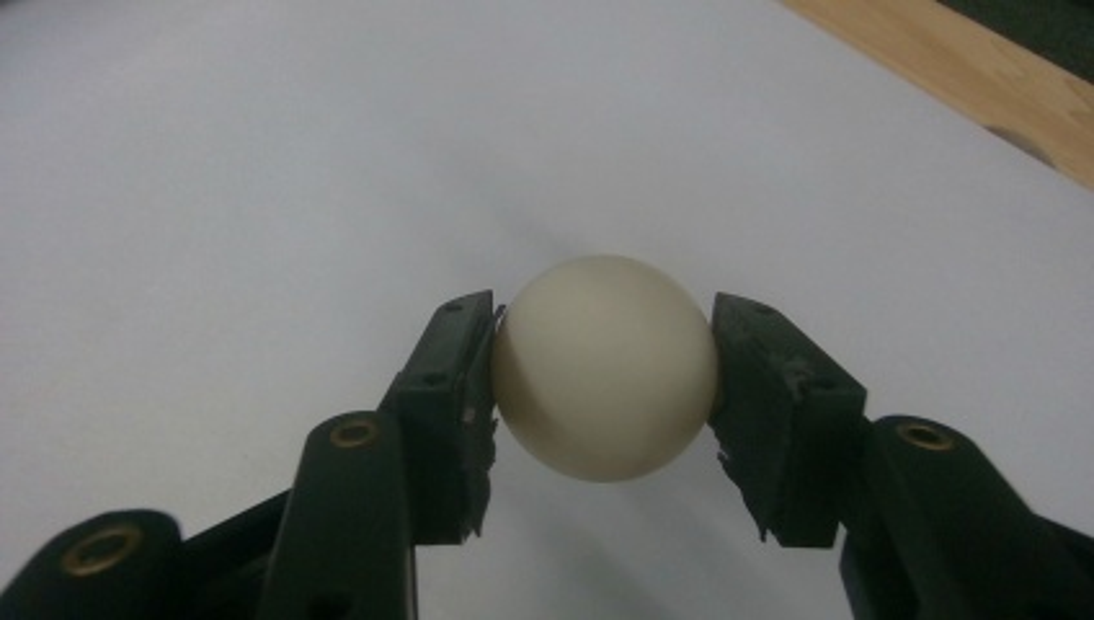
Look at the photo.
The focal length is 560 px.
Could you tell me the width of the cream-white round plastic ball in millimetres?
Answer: Approximately 37 millimeters
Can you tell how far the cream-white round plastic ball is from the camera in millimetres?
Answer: Approximately 88 millimeters
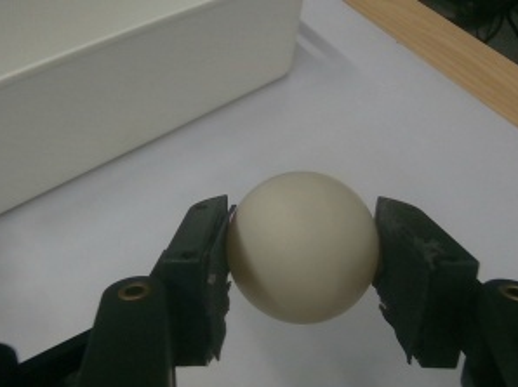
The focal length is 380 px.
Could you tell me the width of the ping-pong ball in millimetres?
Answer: Approximately 37 millimeters
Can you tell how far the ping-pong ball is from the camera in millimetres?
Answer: Approximately 89 millimeters
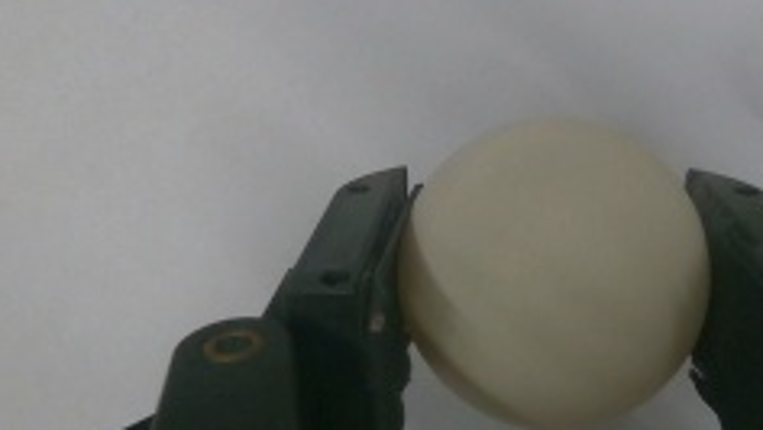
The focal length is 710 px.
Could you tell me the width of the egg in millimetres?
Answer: Approximately 37 millimeters
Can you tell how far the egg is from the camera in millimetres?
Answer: Approximately 81 millimeters
